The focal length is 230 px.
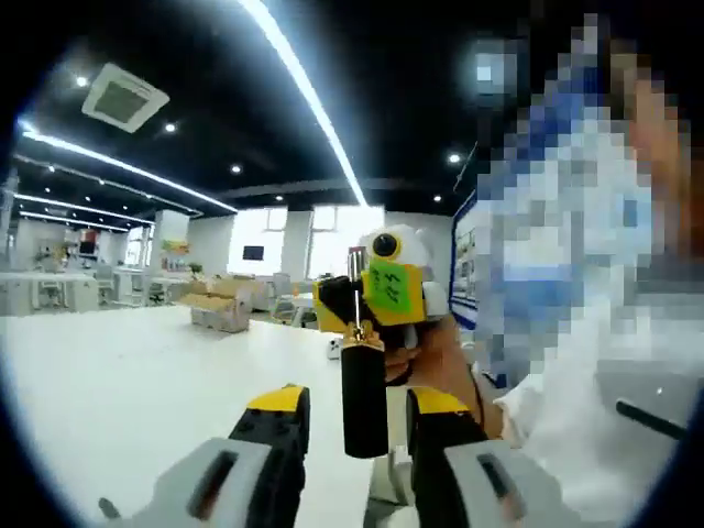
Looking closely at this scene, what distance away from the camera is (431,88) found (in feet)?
5.750

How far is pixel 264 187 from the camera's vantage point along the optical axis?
4.376 meters

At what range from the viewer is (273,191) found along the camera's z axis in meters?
4.404

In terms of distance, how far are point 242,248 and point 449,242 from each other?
4773 millimetres

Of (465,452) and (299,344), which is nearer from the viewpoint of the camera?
(465,452)

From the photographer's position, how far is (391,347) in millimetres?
191

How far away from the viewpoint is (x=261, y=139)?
2758 millimetres

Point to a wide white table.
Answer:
(132, 385)

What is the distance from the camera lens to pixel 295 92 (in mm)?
1903

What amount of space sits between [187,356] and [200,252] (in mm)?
6141

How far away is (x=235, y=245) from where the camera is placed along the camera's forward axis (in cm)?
516.4

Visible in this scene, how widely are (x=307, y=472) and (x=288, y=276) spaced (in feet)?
9.126

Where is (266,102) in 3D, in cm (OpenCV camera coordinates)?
(-106.9, -206.3, 200.7)

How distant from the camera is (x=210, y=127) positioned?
2.210 meters

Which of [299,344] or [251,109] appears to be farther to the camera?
[251,109]

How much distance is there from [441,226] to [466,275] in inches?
64.73

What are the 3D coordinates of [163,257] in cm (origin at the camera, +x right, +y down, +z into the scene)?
(-367.7, -37.6, 325.3)

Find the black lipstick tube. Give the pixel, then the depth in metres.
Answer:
(364,399), 0.091 metres

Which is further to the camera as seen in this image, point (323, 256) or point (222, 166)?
point (323, 256)
